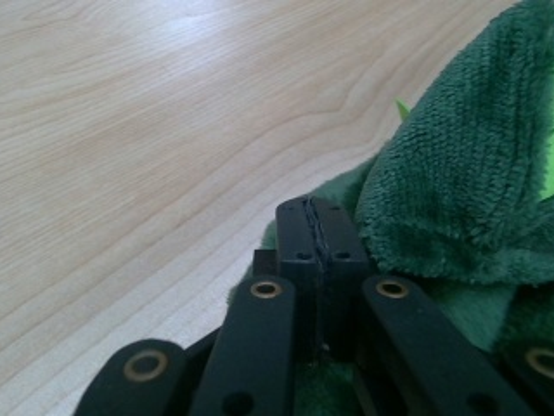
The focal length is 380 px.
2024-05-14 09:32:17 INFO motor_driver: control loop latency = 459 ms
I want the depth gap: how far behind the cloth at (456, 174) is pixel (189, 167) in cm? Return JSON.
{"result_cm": 8.9}

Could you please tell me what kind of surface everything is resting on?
A light wood-grain surface

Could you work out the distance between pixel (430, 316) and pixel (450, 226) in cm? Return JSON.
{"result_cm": 3.5}

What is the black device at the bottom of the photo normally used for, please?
Gripping and picking up objects

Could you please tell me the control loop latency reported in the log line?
The reported control loop latency is 459 ms.

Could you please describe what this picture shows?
A black robotic gripper is positioned at a dark green, fuzzy cloth on a light wood-grain surface, with a little bright green visible near the cloth.

